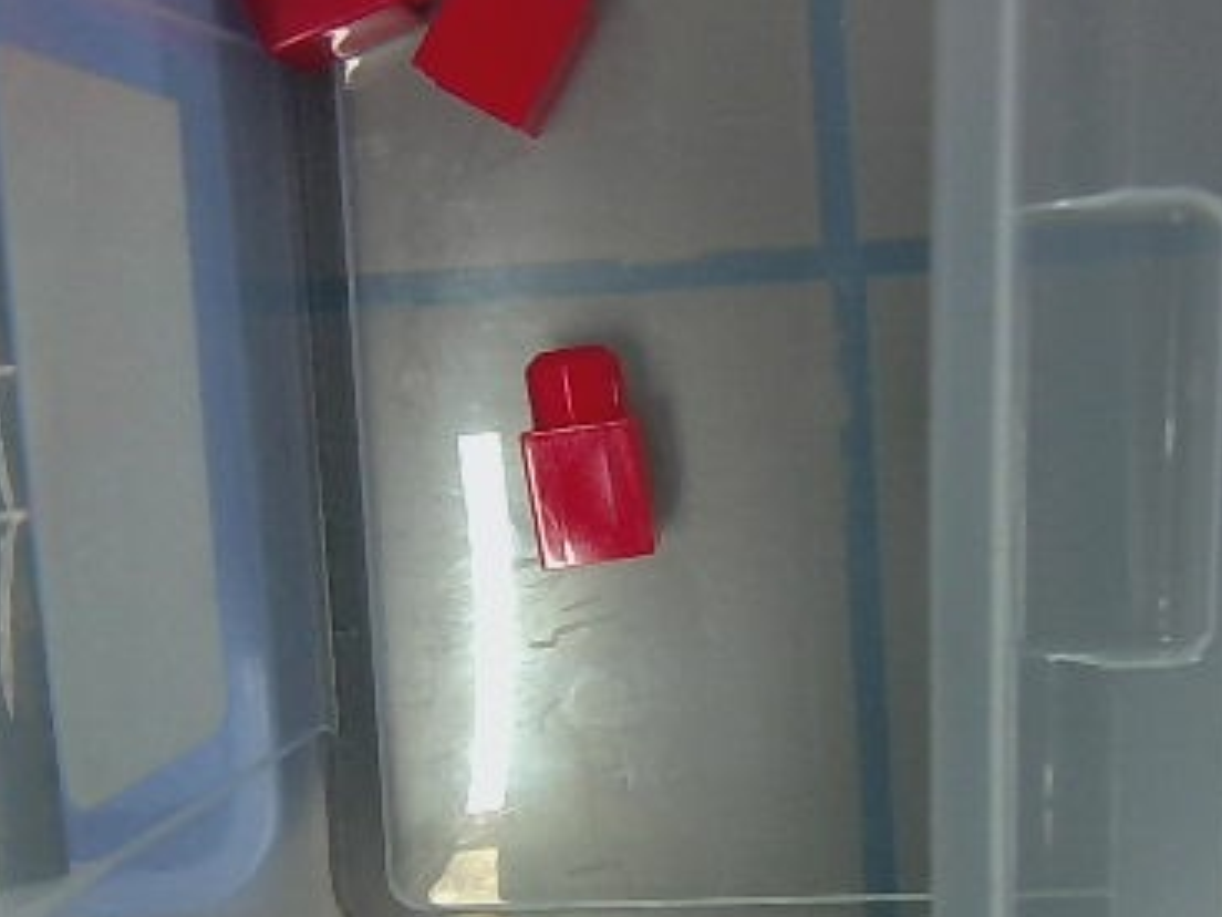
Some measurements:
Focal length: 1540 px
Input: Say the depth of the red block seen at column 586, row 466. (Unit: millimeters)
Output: 410 millimeters
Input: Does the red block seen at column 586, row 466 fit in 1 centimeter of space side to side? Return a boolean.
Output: false
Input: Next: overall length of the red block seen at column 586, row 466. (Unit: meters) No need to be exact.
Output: 0.06 meters
